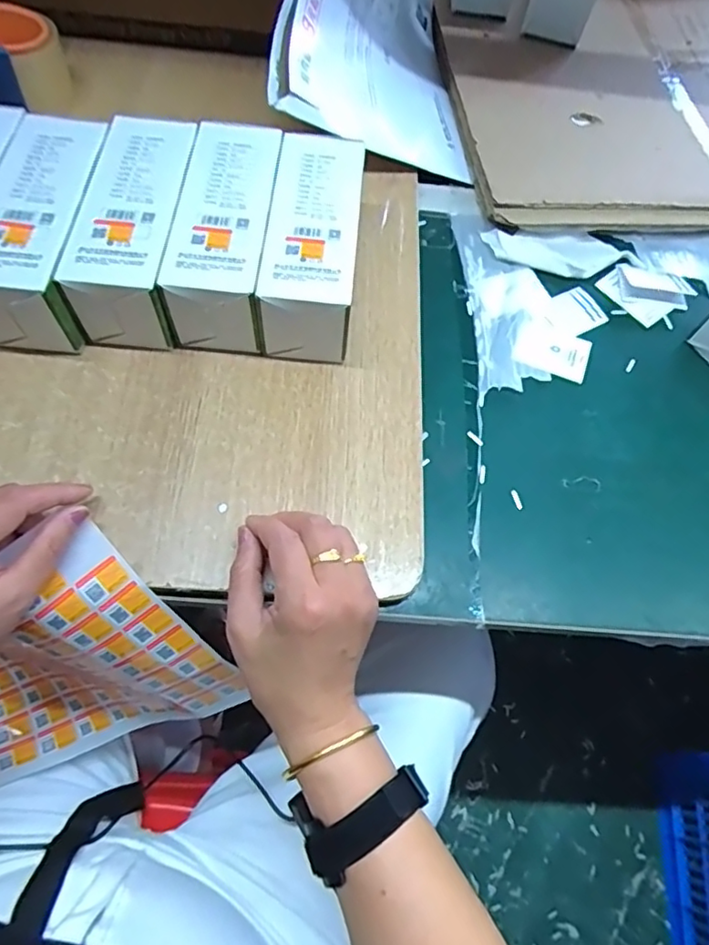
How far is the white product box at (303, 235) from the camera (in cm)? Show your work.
Edges: (323, 136), (295, 361)
Actual size: about 18.5 cm
Apparent size = sqrt((323 - 295)^2 + (361 - 136)^2) = 227 px
Focal length: about 570 px
Depth = focal length * actual size / apparent size = 570 * 18.5 / 227 = 46.5 cm
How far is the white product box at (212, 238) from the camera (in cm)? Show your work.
Edges: (229, 124), (203, 350)
Actual size: about 18.3 cm
Apparent size = sqrt((229 - 203)^2 + (350 - 124)^2) = 227 px
Depth = focal length * actual size / apparent size = 570 * 18.3 / 227 = 46.0 cm
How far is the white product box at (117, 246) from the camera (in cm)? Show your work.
Edges: (134, 118), (108, 345)
Actual size: about 17.9 cm
Apparent size = sqrt((134 - 108)^2 + (345 - 118)^2) = 228 px
Depth = focal length * actual size / apparent size = 570 * 17.9 / 228 = 44.8 cm
